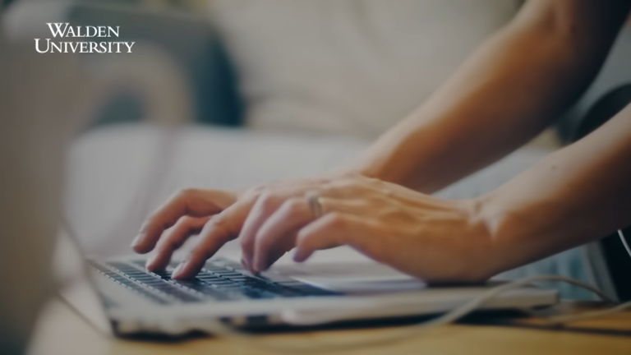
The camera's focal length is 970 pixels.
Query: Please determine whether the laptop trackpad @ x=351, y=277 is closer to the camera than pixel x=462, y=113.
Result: Yep.
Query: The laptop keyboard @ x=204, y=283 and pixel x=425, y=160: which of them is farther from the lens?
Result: pixel x=425, y=160
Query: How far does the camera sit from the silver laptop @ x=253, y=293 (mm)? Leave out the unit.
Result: 473
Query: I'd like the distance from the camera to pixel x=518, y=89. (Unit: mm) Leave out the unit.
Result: 634
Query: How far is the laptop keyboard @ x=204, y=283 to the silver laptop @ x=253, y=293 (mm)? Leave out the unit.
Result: 40
